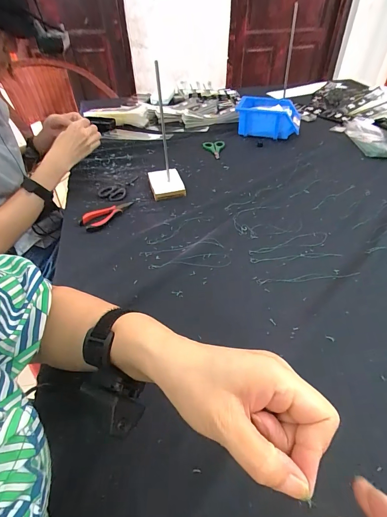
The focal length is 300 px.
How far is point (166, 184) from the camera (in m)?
0.66
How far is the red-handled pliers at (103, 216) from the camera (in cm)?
60.1
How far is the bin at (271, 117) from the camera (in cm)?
87.7
